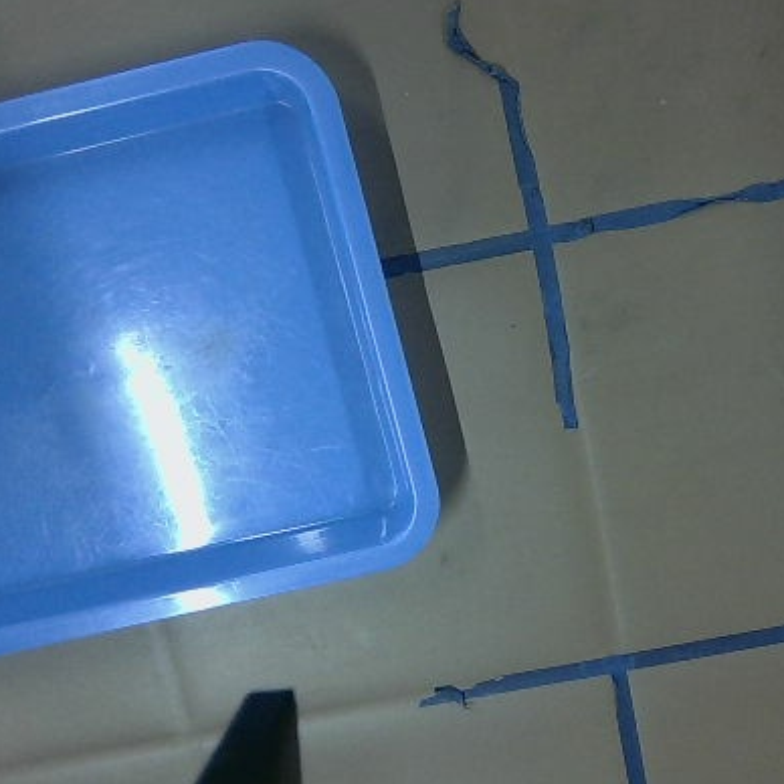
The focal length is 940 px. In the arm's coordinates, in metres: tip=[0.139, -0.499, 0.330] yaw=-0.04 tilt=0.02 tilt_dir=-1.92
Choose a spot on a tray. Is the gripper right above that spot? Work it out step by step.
Tray: at (120, 350)
Where the gripper would land: (536, 398)
Error right in the picture ≈ -0.215 m
Error up in the picture ≈ 0.030 m
Picture right, in the arm's axes = (cos(yaw), sin(yaw)) = (cos(-0.04), sin(-0.04)) = (0.999, -0.040)
Picture up, in the arm's axes = (-sin(yaw), cos(yaw)) = (0.040, 0.999)
Move = error right * picture right + error up * picture up = -0.215 * (0.999, -0.040) + 0.030 * (0.040, 0.999) = (-0.214, 0.039) m
New position = tip + move = (0.139, -0.499) + (-0.214, 0.039) = (-0.075, -0.460) m
Distance to move = sqrt((-0.214)^2 + 0.039^2) = 0.218 m
Lined up (within 0.02 m)? 0.218 >= 0.02, so no
